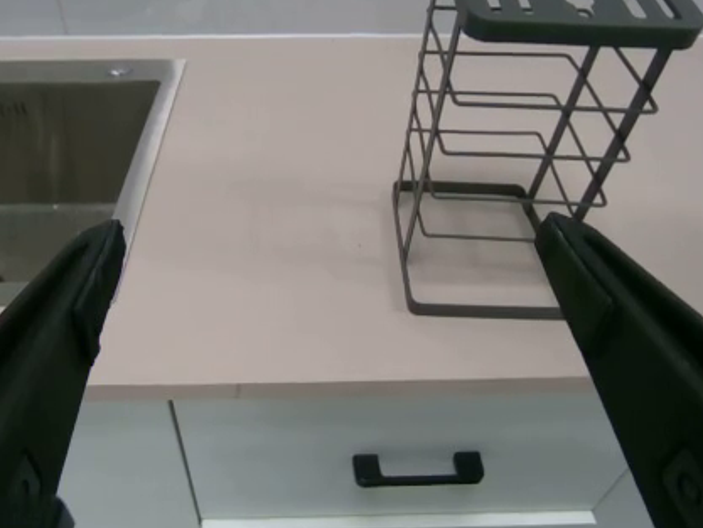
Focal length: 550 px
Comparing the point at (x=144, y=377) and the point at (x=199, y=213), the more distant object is the point at (x=199, y=213).
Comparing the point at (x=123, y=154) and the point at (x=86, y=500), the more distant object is the point at (x=123, y=154).
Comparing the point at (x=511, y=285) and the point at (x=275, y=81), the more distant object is the point at (x=275, y=81).
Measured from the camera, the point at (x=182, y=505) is 17.7 inches away.
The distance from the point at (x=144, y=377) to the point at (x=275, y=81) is 16.7 inches.
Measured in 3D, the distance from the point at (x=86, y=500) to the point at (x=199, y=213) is 10.0 inches.
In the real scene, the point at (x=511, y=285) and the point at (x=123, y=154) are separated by 18.9 inches, point to point.
